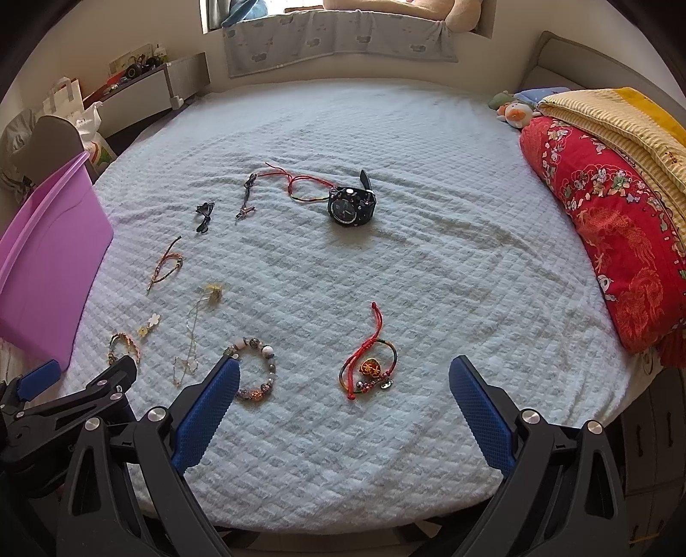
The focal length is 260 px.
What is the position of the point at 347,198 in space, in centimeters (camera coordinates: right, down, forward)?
(0.3, -12.5, 33.5)

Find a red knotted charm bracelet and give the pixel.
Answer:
(368,368)

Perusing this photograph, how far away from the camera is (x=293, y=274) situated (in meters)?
0.31

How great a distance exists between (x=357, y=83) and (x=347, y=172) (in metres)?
0.81

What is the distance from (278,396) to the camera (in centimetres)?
23.7

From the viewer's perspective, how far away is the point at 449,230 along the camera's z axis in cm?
37.1

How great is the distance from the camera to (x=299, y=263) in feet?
1.06

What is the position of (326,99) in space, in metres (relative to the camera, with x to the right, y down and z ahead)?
(-0.061, -0.658, 0.720)

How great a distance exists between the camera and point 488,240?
0.35 meters

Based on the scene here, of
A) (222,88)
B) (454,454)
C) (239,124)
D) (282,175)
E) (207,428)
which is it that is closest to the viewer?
(207,428)

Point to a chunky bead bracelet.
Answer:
(254, 368)

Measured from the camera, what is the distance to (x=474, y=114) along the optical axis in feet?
2.47

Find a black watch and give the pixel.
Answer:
(352, 205)

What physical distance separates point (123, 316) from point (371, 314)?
0.34 metres

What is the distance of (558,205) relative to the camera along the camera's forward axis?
445 mm

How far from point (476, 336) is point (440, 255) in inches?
4.73

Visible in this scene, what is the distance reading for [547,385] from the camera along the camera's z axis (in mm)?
232

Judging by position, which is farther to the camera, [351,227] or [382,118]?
[382,118]

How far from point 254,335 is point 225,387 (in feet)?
0.59

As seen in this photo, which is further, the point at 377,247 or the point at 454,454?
the point at 377,247
